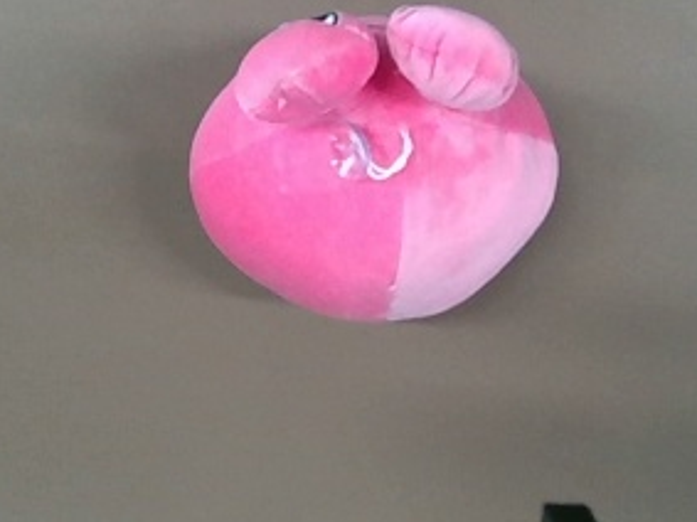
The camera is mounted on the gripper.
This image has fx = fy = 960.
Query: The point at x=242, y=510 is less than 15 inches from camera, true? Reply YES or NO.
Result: NO
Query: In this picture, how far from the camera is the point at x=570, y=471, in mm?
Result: about 604 millimetres
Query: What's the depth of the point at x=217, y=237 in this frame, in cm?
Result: about 48.2 centimetres
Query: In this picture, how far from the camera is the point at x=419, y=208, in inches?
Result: about 16.5 inches
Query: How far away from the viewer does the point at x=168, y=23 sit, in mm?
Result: about 539 millimetres
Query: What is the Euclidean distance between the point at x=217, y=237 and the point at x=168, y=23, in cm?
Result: about 14.2 centimetres
